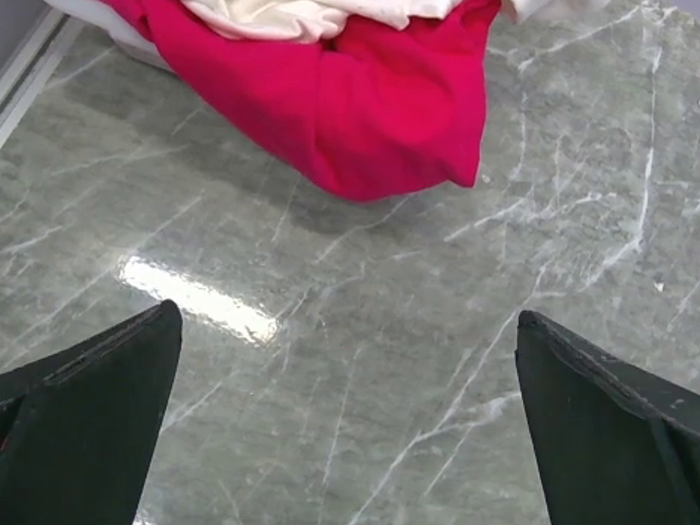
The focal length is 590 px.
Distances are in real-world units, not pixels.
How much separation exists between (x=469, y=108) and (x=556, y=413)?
25.1 centimetres

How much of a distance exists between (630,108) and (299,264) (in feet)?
1.11

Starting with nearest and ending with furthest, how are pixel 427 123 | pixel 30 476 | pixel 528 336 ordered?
pixel 30 476 < pixel 528 336 < pixel 427 123

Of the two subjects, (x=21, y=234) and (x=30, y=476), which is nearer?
(x=30, y=476)

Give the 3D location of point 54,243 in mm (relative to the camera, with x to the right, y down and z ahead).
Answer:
(-195, -12, 392)

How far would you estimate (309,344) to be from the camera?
414mm

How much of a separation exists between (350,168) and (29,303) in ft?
0.73

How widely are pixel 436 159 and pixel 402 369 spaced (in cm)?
16.0

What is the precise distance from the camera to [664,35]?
0.55 m

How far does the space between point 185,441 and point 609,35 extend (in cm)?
50.4

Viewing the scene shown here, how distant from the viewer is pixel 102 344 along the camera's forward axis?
0.380 ft

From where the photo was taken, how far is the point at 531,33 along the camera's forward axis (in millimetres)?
516

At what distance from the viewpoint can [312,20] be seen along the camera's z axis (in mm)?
344

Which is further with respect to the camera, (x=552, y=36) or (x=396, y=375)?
(x=552, y=36)

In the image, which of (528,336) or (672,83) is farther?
(672,83)

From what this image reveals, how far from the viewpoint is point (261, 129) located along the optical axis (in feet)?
1.14

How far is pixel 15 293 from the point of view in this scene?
38.0cm

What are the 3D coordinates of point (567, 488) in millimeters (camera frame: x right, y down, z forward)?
(41, 43, 110)

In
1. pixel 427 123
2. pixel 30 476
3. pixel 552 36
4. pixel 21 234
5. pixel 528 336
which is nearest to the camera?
pixel 30 476

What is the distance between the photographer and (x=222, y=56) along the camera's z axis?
12.37 inches

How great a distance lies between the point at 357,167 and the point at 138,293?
171mm

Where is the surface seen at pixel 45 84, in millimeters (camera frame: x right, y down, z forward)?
(-213, -125, 413)

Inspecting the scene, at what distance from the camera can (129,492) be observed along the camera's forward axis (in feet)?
0.40
